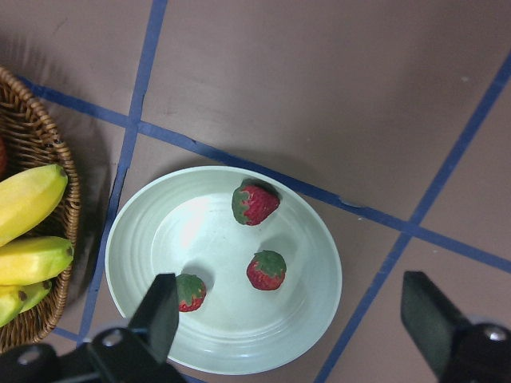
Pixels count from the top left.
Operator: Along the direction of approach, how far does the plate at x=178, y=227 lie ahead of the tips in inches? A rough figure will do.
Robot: 6 inches
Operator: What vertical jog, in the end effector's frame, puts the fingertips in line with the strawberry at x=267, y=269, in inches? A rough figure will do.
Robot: 2 inches down
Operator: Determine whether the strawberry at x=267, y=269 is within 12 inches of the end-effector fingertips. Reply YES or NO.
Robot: YES
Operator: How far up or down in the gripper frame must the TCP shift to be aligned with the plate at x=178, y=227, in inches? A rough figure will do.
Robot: 1 inch down
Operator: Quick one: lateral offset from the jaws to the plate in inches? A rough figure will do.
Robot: 3 inches left
